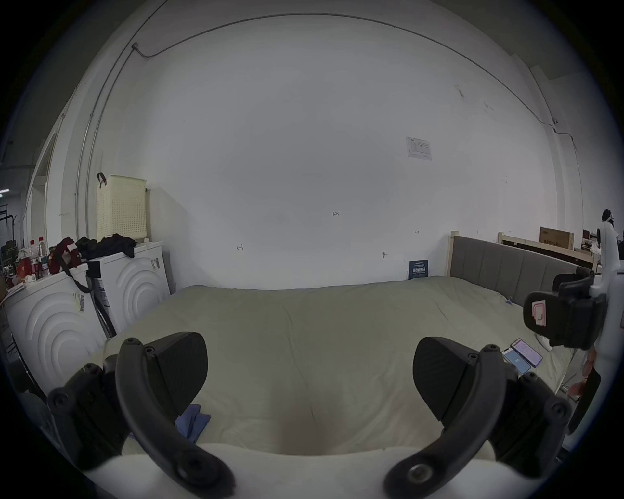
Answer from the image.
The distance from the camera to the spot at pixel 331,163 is 1.11 m.
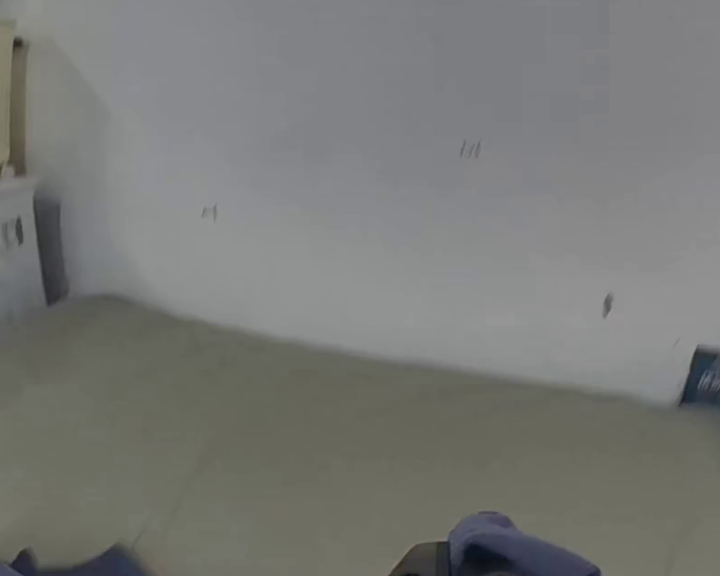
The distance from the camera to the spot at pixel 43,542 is 0.57 m.
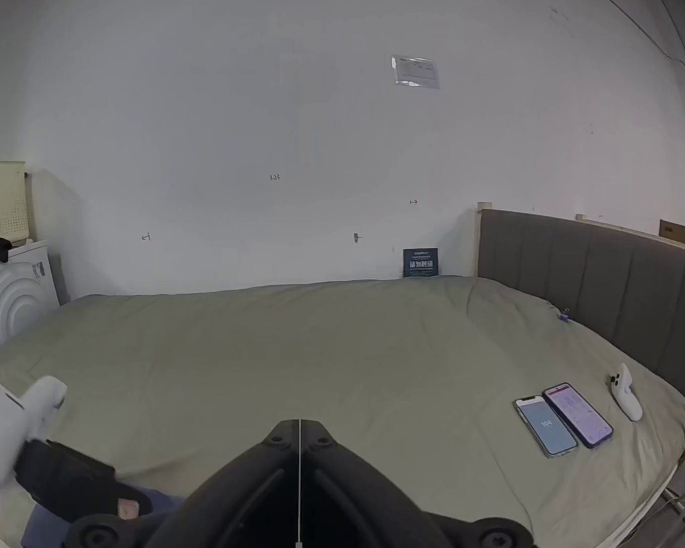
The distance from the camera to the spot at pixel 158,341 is 0.66 m.
